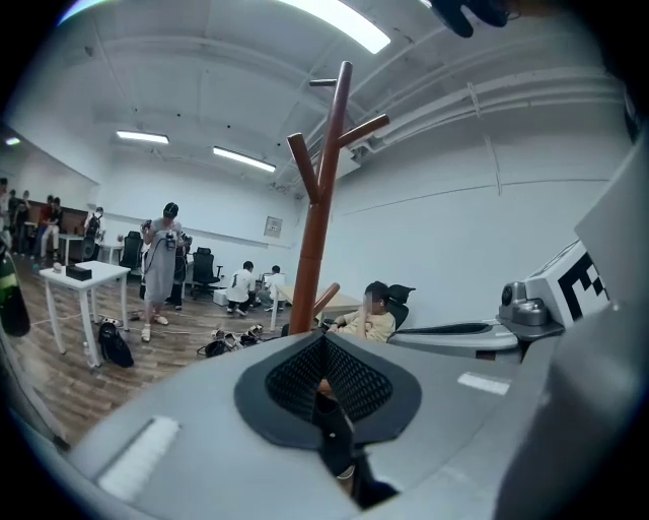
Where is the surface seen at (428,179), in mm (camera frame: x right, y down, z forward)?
(1346, -1015, 1644)

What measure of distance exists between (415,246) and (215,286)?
4.467 m

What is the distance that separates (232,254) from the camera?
12.194ft

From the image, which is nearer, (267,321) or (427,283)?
(427,283)

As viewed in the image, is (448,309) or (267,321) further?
(267,321)

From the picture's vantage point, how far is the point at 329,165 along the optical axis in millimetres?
210

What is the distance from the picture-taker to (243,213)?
148.34 inches

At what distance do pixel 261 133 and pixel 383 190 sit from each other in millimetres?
2644

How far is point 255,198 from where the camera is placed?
12.783ft

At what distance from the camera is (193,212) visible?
2976 millimetres

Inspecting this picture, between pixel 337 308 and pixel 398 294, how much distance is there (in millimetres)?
735

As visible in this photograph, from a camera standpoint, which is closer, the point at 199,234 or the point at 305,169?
the point at 305,169

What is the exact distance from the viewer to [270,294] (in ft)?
10.748

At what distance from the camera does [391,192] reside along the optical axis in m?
2.103

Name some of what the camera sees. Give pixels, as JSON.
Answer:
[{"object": "dark strap", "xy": [332, 432]}]

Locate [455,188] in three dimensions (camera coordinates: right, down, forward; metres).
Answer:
(1.511, -0.795, 1.359)

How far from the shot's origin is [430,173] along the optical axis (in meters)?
1.622

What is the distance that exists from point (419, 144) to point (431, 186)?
774 mm
